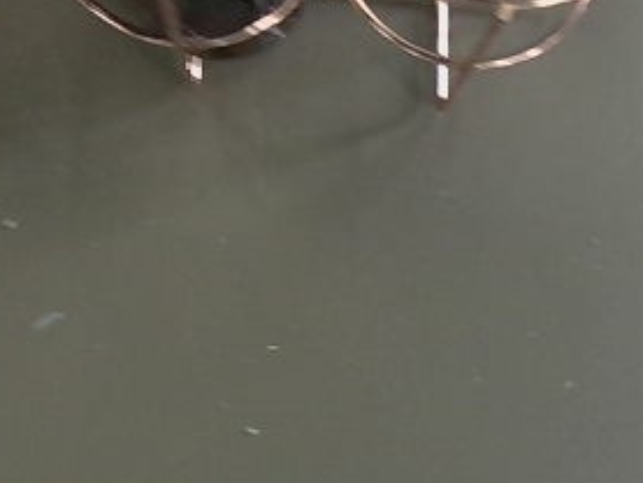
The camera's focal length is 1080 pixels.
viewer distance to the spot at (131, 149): 15.1 in.
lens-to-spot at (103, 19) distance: 15.0 in.
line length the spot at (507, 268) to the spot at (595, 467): 3.0 in.
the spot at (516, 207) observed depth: 15.3 in.
